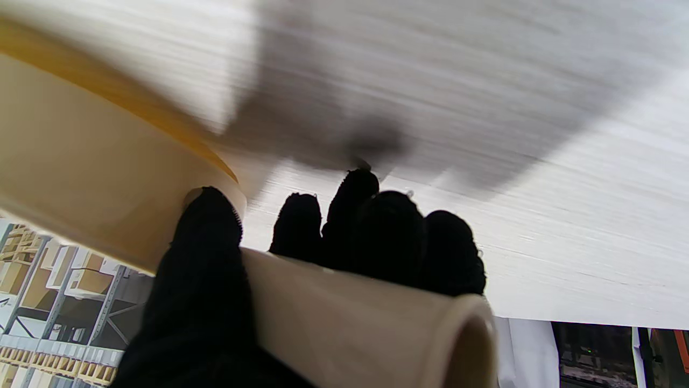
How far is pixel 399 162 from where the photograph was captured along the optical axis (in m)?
0.115

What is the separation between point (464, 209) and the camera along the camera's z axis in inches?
5.69

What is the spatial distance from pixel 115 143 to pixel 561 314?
1.765 ft

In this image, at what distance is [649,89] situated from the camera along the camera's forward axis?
6.4 cm

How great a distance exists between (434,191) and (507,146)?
4.3cm

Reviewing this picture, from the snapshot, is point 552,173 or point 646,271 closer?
point 552,173

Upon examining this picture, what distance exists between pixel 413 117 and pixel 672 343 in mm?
1324

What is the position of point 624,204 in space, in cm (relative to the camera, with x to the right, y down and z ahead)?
(11.0, 0.2, 11.0)

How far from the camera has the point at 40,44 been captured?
0.093 metres

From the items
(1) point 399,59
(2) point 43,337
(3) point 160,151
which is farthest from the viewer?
(2) point 43,337

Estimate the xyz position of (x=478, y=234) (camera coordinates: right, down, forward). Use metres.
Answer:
(0.086, 0.020, 0.174)

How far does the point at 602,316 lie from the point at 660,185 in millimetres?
392

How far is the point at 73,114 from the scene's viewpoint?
79mm

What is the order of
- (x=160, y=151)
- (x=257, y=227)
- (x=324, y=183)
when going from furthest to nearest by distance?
(x=257, y=227) → (x=324, y=183) → (x=160, y=151)

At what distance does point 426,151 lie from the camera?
10.5 centimetres

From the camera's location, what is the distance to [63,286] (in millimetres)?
657

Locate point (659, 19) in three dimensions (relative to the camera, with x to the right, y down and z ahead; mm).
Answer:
(58, -32, 51)

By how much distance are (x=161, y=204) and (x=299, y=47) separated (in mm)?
63

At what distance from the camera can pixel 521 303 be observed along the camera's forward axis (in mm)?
389

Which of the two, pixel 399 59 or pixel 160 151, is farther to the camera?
pixel 160 151

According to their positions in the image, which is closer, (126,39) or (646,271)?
(126,39)

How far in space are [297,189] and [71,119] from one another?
0.332ft

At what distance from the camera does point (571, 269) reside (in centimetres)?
20.3
